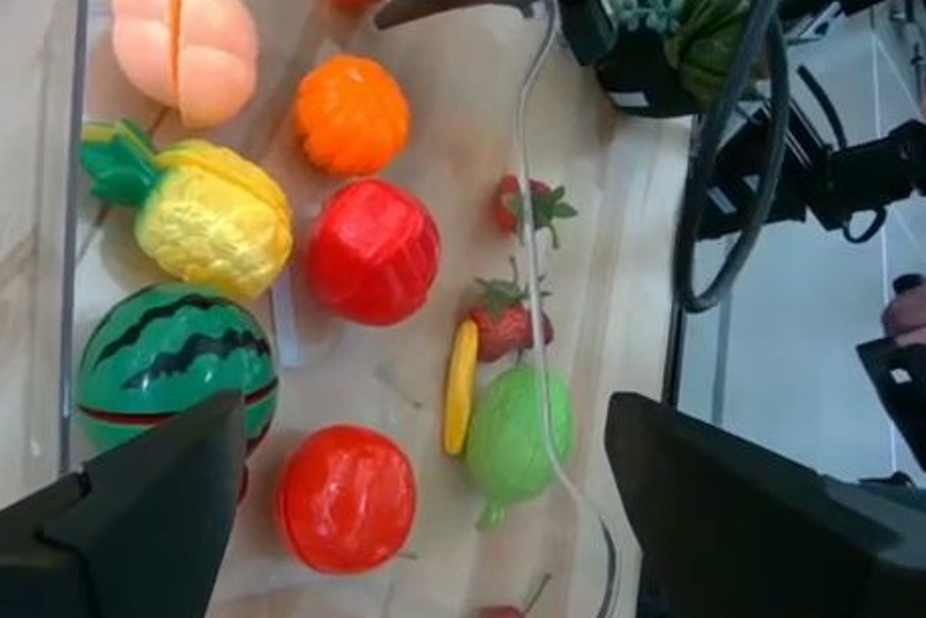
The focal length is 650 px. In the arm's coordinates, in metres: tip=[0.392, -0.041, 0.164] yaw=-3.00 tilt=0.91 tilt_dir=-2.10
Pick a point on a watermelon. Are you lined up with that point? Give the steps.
Watermelon: pixel (179, 364)
Where the gripper would land if lowered straight down: (123, 469)
Offset right in the image ≈ -0.008 m (measured in the arm's xy plane; from this camera angle, the point appears right of the landing spot)
Offset up in the image ≈ 0.025 m
Image right, in the arm's axes = (cos(yaw), sin(yaw)) = (cos(-3.00), sin(-3.00)) = (-0.990, -0.141)
Image up, in the arm's axes = (-sin(yaw), cos(yaw)) = (0.141, -0.990)
Move = offset right × image right + offset up × image up = -0.008 × (-0.990, -0.141) + 0.025 × (0.141, -0.990) = (0.011, -0.024) m
New position = tip + move = (0.392, -0.041) + (0.011, -0.024) = (0.403, -0.065) m
Length of the move = √(0.011² + (-0.024)²) = 0.026 m
Lined up (within 0.02 m)? 0.026 ≥ 0.02, so no
